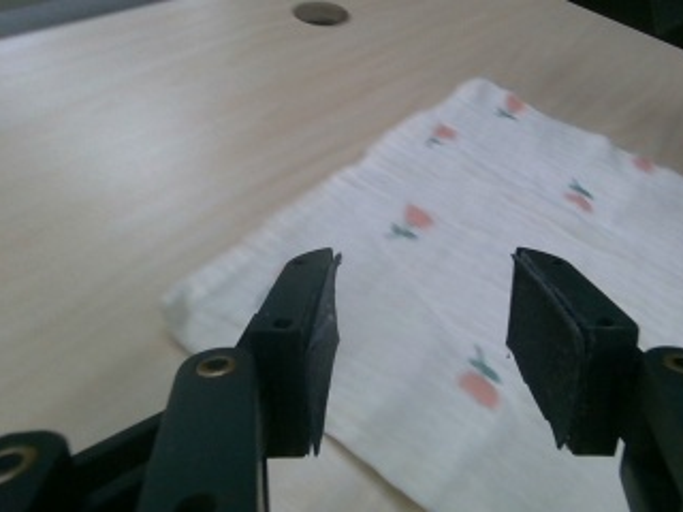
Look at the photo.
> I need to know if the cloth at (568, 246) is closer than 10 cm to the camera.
no
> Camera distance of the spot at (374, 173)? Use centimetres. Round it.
27 cm
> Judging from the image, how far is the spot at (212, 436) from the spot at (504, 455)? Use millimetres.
149 mm
